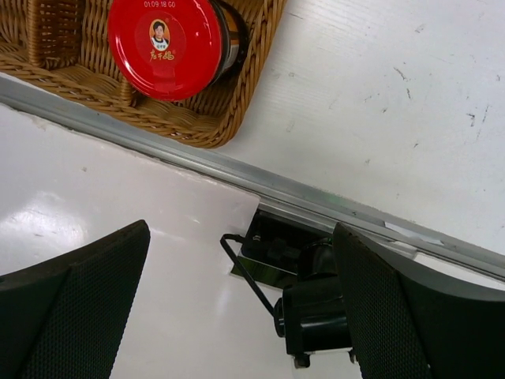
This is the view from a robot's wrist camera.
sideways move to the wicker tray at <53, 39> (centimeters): 17.8 left
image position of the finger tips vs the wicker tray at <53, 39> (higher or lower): lower
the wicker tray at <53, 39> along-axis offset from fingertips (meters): 0.203
